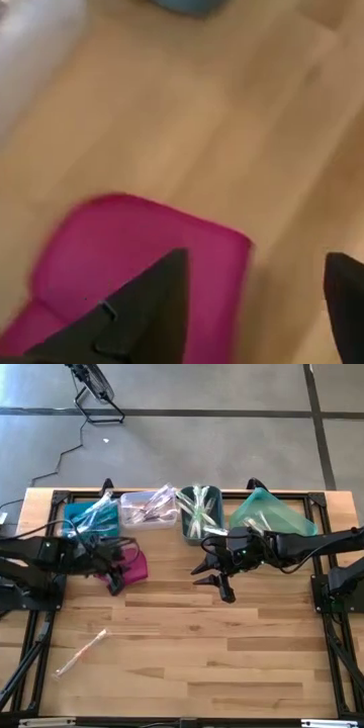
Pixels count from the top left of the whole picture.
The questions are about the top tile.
The distance between the lens and point <8, 288> is 253 millimeters.
Point <325, 36> is at a depth of 321 millimeters.
The camera is separated from the magenta pouch at pixel <135, 259> by 235 millimeters.
The distance between the camera and point <274, 228> comes out to 263 millimeters.
